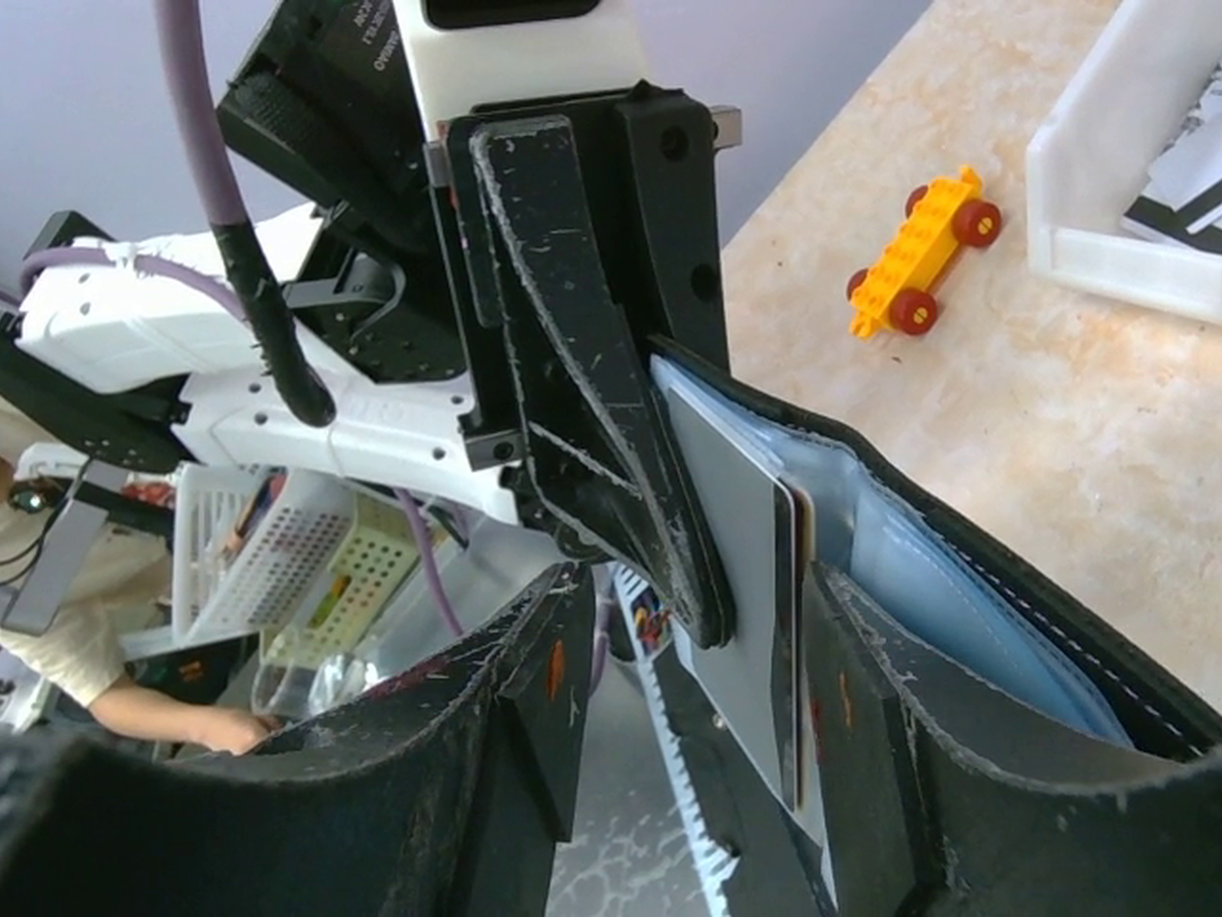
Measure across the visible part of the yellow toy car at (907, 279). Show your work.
Actual span ≈ 11.8 cm
Edges: (866, 337), (980, 178)
Span in pixels = √((980 − 866)² + (337 − 178)²) = 196 px
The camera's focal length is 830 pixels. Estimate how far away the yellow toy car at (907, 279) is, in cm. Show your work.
Distance from the camera = focal length × actual span / span in pixels = 830 × 11.8 / 196 = 50.0 cm
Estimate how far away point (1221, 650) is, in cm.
32.1
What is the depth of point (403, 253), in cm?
28.4
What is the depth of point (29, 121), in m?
0.571
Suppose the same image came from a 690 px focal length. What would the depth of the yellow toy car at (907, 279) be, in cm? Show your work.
Distance from the camera = focal length × actual span / span in pixels = 690 × 11.8 / 196 = 41.5 cm
